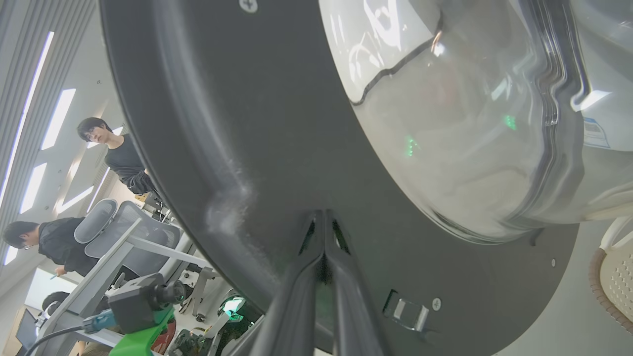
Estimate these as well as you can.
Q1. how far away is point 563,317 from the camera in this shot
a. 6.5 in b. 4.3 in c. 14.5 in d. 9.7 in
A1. c

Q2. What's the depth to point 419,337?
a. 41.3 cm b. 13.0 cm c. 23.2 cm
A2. b

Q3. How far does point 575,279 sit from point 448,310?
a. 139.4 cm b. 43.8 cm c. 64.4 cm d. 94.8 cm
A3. b

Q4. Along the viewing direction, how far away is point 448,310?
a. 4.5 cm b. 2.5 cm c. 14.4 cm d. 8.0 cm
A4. c

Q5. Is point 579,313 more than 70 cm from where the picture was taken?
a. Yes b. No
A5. b

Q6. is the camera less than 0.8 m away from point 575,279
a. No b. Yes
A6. b

